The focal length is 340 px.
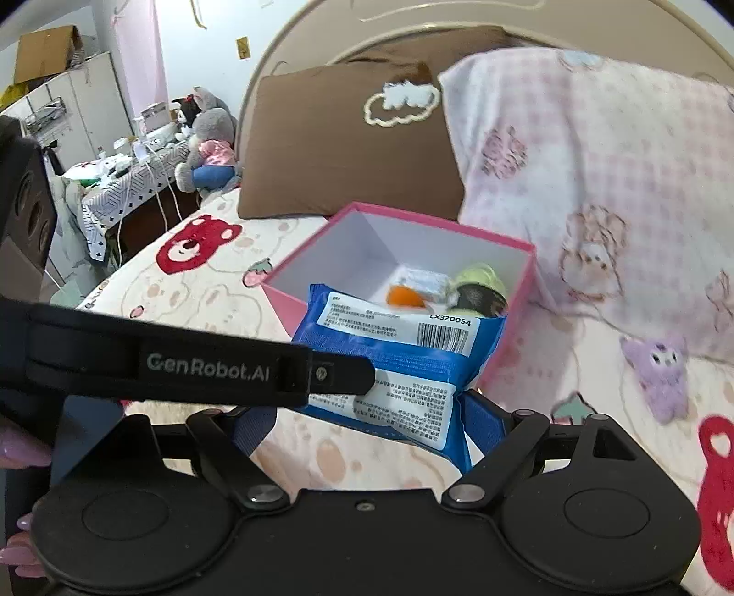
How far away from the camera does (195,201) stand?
119.0 cm

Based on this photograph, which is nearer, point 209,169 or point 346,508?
point 346,508

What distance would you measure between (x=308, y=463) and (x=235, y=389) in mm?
298

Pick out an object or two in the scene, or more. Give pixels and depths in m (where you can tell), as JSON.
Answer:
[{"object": "purple plush toy", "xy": [661, 372]}, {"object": "brown pillow", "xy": [340, 151], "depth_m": 0.589}]

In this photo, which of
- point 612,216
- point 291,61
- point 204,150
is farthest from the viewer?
point 204,150

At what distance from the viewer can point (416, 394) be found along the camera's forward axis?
0.16 m

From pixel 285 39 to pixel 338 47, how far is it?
0.19m

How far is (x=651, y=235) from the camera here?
0.989 feet

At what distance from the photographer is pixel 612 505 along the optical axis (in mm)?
50

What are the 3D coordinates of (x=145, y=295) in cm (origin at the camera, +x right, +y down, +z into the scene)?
(-47.6, -5.6, 63.8)

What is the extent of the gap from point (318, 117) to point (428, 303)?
453 millimetres

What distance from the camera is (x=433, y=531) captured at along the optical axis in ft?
0.18

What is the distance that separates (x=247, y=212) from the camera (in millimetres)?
760

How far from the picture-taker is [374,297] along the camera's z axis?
1.625 feet

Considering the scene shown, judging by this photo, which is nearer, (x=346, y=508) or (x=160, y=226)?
(x=346, y=508)

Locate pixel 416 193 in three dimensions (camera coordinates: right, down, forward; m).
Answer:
(0.089, -0.218, 0.549)

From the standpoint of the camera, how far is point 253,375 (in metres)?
0.09

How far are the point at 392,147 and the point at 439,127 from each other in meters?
0.09
